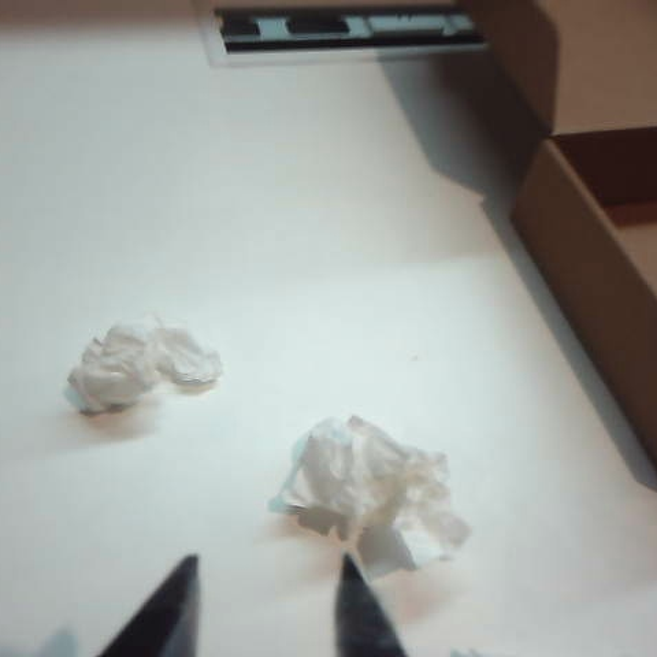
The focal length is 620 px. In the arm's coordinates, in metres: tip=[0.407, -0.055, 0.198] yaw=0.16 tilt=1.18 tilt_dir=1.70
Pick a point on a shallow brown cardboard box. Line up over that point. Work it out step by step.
Shallow brown cardboard box: at (637, 211)
Going straight down, the gripper lands: below the image
Offset right in the image ≈ 0.220 m
Offset up in the image ≈ 0.289 m
Image right, in the arm's axes = (cos(yaw), sin(yaw)) = (cos(0.16), sin(0.16)) = (0.987, 0.159)
Image up, in the arm's axes = (-sin(yaw), cos(yaw)) = (-0.159, 0.987)
Move = offset right · image right + offset up · image up = 0.220 · (0.987, 0.159) + 0.289 · (-0.159, 0.987) = (0.171, 0.320) m
Target = tip + move = (0.407, -0.055) + (0.171, 0.320) = (0.578, 0.265) m
Length of the move = √(0.171² + 0.320²) = 0.363 m
Lined up already (within 0.02 m)? 0.363 ≥ 0.02, so no
